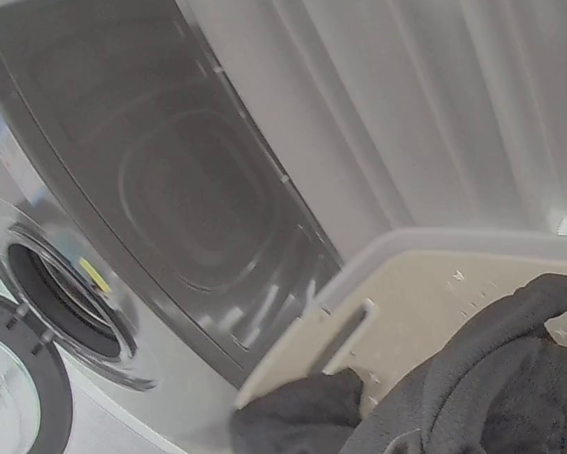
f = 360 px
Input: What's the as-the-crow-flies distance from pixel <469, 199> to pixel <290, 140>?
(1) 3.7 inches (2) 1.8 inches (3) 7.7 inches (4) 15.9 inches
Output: (4)
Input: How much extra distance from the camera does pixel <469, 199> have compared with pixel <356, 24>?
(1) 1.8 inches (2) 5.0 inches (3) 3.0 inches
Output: (2)
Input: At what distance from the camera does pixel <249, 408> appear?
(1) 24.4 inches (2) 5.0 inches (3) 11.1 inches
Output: (3)
